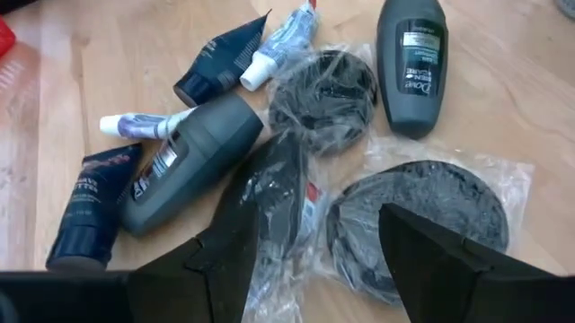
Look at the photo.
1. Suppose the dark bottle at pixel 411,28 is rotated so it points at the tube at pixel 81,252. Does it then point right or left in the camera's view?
left
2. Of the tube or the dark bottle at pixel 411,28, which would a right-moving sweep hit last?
the dark bottle
